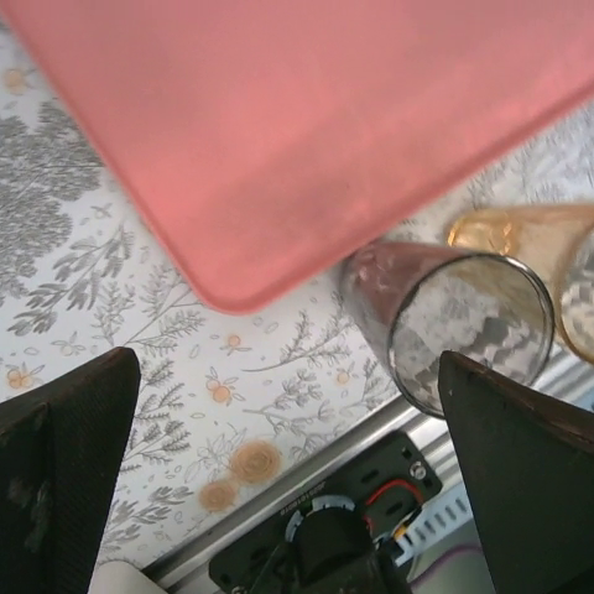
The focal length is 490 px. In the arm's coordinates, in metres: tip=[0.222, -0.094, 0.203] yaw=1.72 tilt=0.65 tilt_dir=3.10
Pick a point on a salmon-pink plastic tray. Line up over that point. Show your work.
Salmon-pink plastic tray: pixel (271, 133)
Where the gripper would land: (249, 260)
Error right in the picture: about 0.016 m
Error up in the picture: about 0.085 m
Picture right, in the arm's axes = (cos(yaw), sin(yaw)) = (cos(1.72), sin(1.72)) = (-0.149, 0.989)
Picture up, in the arm's axes = (-sin(yaw), cos(yaw)) = (-0.989, -0.149)
Move = error right * picture right + error up * picture up = 0.016 * (-0.149, 0.989) + 0.085 * (-0.989, -0.149) = (-0.086, 0.003) m
Goal = tip + move = (0.222, -0.094) + (-0.086, 0.003) = (0.136, -0.091) m
Length of the move = sqrt((-0.086)^2 + 0.003^2) = 0.086 m
Lined up already (within 0.02 m)? 0.086 >= 0.02, so no
